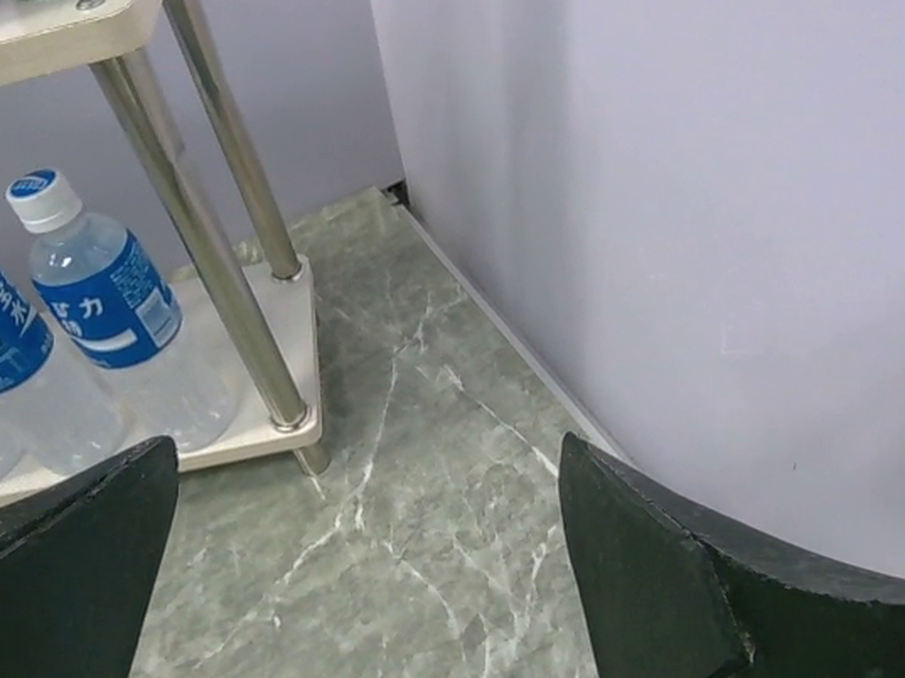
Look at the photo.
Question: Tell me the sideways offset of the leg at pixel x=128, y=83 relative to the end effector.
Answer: Left by 10.5 centimetres

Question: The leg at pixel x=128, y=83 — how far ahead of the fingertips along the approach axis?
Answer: About 19.0 centimetres

